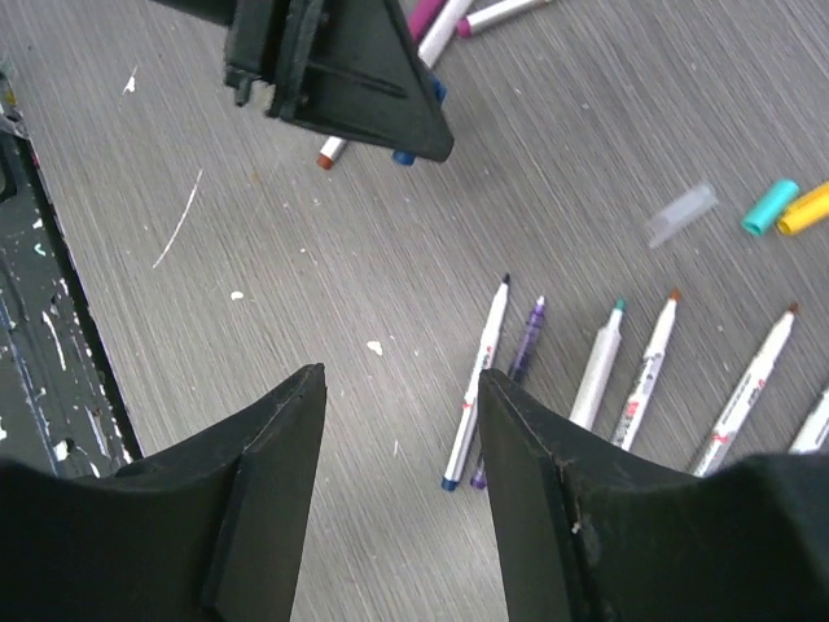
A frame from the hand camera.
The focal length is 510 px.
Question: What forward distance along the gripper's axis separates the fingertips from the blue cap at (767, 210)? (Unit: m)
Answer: About 0.138 metres.

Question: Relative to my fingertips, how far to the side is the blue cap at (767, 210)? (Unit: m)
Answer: Right by 0.198 metres.

